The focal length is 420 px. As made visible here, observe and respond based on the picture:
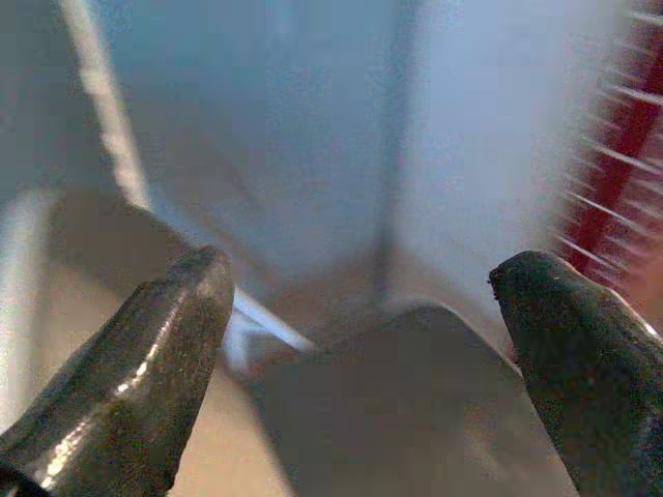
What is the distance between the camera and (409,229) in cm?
78.9

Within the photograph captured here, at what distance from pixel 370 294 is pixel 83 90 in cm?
62.5

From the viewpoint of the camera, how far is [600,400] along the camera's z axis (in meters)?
0.065

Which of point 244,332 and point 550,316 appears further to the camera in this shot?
point 244,332

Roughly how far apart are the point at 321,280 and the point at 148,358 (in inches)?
29.04

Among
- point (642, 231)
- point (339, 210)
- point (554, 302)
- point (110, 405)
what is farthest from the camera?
point (339, 210)

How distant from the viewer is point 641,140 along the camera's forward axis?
372 mm

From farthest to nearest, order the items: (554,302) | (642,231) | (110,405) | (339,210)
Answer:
(339,210)
(642,231)
(554,302)
(110,405)

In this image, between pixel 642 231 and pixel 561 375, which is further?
pixel 642 231

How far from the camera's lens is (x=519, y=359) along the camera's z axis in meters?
0.088

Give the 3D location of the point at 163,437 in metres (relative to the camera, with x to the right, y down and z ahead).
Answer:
(-0.028, 0.032, 0.068)

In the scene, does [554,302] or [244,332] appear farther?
[244,332]

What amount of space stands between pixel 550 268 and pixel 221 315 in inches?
2.80

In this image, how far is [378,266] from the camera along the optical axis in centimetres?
86.0

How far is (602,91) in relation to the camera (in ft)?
1.339

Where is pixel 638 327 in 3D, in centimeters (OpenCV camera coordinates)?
(4.9, 1.3, 6.7)

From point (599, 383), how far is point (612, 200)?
419 millimetres

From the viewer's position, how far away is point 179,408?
72mm

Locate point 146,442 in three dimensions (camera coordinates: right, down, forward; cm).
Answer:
(-2.9, 3.0, 6.4)

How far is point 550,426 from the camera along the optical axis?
0.077m

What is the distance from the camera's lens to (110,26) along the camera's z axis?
1.399ft
